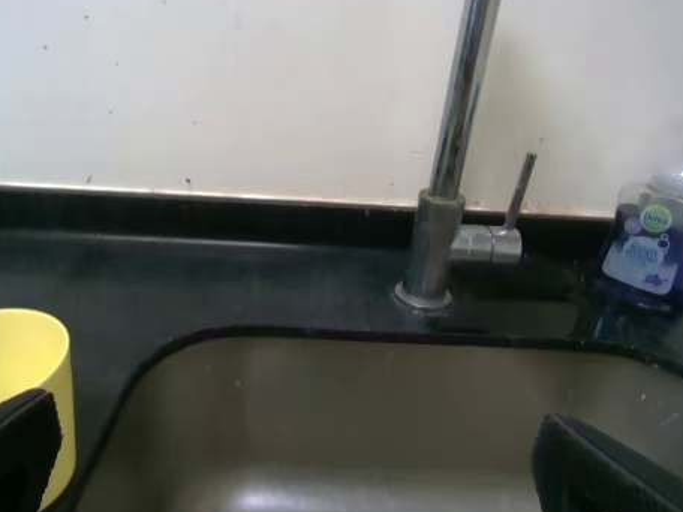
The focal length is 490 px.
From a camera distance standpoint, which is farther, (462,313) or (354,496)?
(462,313)

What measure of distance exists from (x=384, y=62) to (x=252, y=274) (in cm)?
21.1

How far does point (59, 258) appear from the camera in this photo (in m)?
0.41

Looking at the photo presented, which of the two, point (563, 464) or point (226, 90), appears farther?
point (226, 90)

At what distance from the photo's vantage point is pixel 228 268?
415mm

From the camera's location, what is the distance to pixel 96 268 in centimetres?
39.8

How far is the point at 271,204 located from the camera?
0.45m

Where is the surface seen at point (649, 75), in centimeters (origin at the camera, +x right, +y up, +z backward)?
(26.2, 15.4, -44.0)

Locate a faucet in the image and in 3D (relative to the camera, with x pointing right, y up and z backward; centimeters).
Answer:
(456, 162), at (7.9, 6.6, -35.2)

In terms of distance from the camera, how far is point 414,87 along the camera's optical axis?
42.7 centimetres

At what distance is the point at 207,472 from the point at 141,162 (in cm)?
28.2

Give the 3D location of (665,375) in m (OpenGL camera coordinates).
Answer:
(0.220, -0.081, -0.352)

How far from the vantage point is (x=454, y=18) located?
0.40m

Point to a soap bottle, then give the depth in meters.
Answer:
(665, 235), 0.407 meters

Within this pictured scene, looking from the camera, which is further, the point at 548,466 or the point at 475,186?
the point at 475,186

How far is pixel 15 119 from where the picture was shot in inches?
16.38

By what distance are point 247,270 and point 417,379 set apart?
0.17m

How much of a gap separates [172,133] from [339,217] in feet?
0.56

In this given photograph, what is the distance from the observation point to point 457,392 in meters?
0.34
